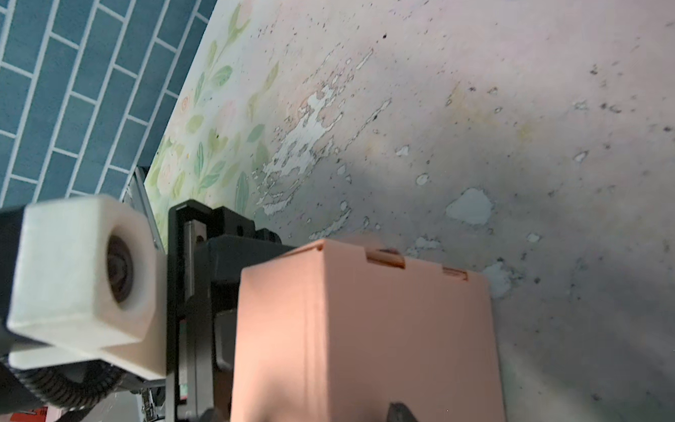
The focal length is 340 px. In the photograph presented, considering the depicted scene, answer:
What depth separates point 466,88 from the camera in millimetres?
199

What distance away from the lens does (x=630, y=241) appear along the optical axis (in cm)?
14.0

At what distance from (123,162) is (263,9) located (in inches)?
14.86

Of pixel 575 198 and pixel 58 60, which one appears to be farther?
pixel 58 60

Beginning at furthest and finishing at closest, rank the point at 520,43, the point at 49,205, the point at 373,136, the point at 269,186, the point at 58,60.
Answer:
the point at 58,60 → the point at 269,186 → the point at 373,136 → the point at 520,43 → the point at 49,205

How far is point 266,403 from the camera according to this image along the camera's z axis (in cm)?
9.7

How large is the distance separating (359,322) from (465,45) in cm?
17.1

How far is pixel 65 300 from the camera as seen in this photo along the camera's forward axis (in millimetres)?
70

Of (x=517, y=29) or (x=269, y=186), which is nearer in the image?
(x=517, y=29)

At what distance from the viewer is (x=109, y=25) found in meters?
0.48

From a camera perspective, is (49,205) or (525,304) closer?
(49,205)

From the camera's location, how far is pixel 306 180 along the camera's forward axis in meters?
0.27

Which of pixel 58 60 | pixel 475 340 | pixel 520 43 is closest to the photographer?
pixel 475 340

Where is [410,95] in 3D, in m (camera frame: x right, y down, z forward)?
(0.044, -0.066, 0.223)

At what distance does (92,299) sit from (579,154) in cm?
18.3

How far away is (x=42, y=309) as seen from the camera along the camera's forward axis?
0.07 m

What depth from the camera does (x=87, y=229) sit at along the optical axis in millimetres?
76

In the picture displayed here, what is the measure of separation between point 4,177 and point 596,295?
71.3cm

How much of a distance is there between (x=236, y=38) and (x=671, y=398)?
457mm

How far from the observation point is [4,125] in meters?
0.46

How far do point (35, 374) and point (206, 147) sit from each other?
1.085 ft

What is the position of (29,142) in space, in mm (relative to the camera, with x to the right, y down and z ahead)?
(-478, -99, 482)

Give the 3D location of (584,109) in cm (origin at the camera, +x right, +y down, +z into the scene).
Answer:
(10.3, -4.0, 16.1)
